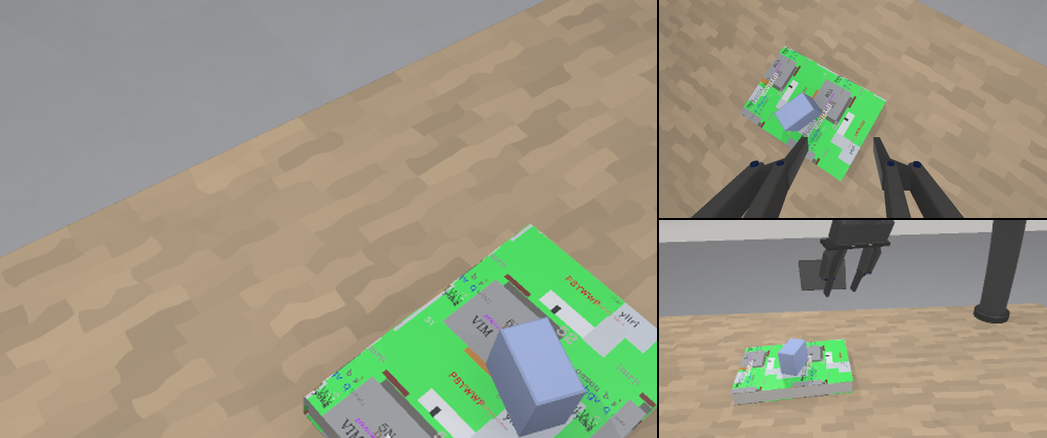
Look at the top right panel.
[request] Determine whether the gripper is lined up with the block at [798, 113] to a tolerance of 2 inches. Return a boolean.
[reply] false
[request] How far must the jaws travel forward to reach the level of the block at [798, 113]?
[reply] 4.4 inches from the fingertips.
